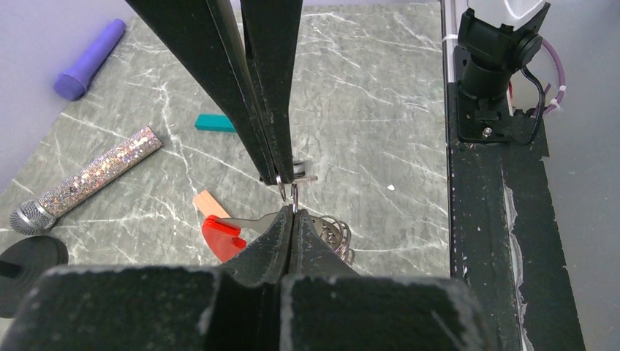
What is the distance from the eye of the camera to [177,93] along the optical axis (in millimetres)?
589

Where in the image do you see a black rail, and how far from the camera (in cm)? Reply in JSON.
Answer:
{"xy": [497, 241], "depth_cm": 37.0}

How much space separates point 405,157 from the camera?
44.9 cm

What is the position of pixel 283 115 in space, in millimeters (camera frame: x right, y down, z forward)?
(-8, -20, 104)

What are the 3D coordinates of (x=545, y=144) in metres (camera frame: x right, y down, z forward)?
(0.320, -0.045, 0.422)

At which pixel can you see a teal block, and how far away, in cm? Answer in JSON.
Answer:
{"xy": [216, 123], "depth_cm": 52.1}

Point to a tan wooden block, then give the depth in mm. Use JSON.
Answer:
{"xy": [210, 203], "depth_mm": 441}

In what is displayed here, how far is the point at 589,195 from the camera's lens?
0.380 metres

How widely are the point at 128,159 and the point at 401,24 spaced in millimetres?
540

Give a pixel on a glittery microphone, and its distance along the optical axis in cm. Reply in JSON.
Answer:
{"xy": [95, 179], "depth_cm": 47.5}

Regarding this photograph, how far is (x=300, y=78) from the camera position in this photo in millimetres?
562

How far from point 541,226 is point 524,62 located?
0.198 metres

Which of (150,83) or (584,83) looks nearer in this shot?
(584,83)

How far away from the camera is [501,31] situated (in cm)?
35.5

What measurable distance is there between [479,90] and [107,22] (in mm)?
775

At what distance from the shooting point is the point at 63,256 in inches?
17.28

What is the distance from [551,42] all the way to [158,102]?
689mm

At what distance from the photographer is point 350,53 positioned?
57.7 cm

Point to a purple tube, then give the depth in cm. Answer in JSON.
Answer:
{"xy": [88, 60], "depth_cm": 63.5}

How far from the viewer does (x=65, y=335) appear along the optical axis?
0.030 meters

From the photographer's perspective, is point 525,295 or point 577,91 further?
point 577,91

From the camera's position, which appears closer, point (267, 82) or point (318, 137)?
point (267, 82)
